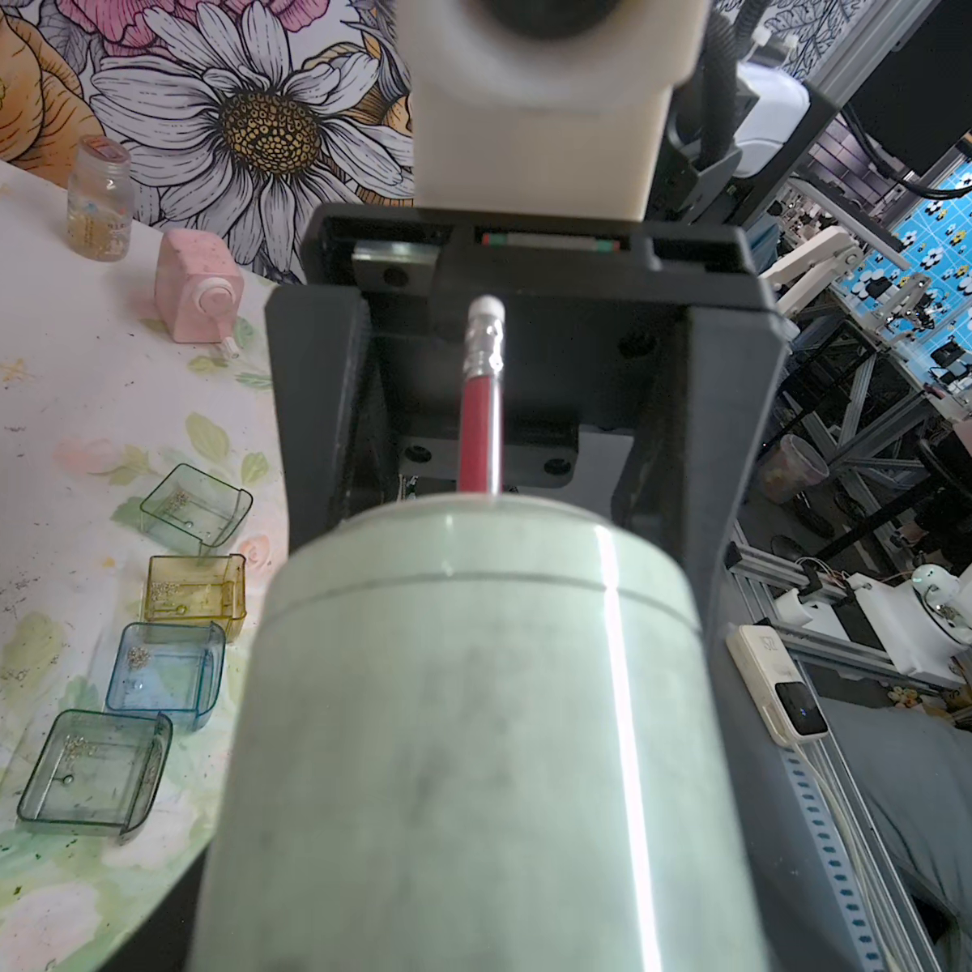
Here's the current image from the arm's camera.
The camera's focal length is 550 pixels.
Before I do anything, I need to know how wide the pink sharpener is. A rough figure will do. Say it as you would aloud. Eight centimetres.
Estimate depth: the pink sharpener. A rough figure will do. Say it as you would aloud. Forty-eight centimetres.
